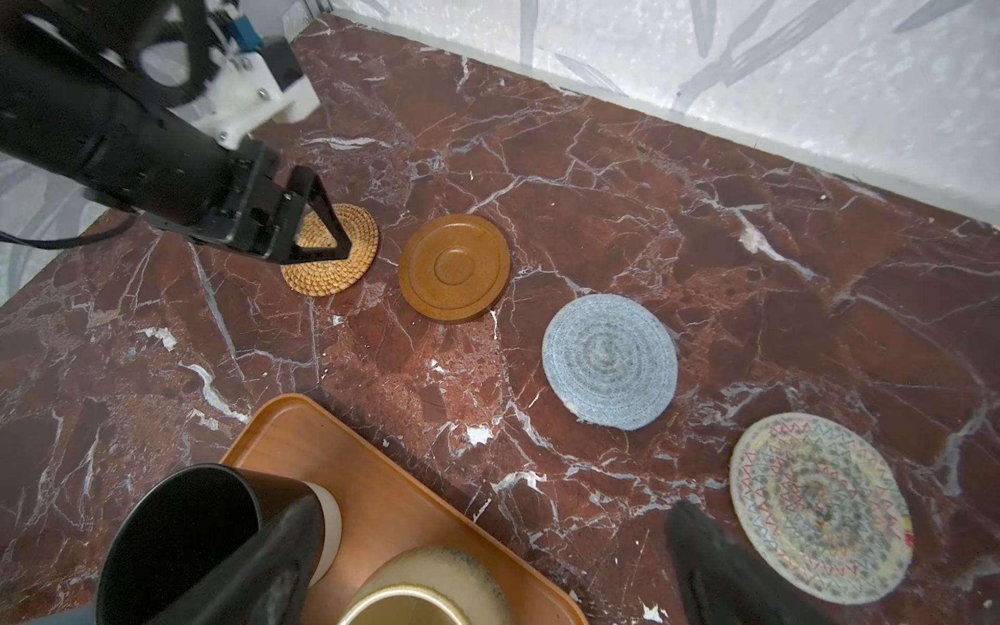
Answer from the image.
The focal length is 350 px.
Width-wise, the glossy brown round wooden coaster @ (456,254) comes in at 11 centimeters.
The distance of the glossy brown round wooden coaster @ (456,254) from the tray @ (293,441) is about 21 centimeters.
